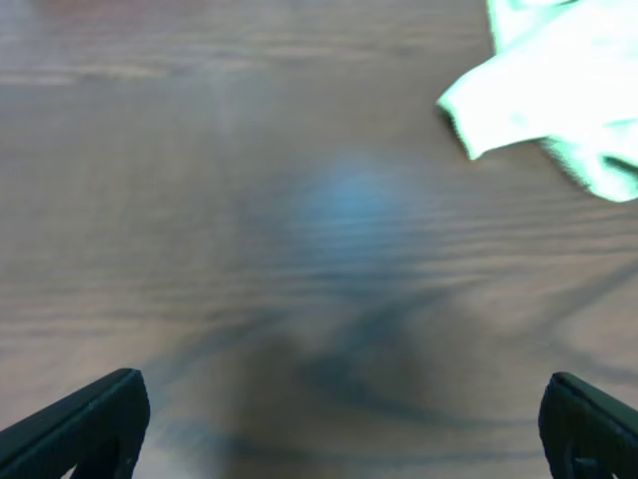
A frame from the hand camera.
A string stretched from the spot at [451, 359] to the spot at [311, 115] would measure 175 millimetres.
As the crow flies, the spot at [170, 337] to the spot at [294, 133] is 143 millimetres.
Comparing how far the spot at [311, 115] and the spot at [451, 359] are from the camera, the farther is the spot at [311, 115].
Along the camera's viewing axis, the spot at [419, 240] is 242 millimetres out.
